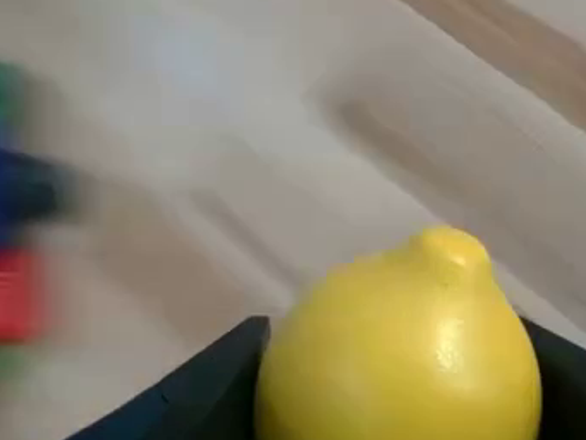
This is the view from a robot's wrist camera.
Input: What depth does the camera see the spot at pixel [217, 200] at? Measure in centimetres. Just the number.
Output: 19.2
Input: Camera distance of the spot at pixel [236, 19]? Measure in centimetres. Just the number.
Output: 19.0
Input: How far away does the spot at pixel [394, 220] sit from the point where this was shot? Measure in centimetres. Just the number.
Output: 17.3
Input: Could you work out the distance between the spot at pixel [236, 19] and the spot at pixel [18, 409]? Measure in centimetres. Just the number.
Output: 16.6
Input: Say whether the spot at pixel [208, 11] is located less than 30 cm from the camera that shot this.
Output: yep
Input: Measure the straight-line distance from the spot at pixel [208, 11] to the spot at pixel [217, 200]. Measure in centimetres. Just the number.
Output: 6.3
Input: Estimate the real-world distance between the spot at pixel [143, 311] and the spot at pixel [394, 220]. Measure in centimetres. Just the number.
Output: 9.4
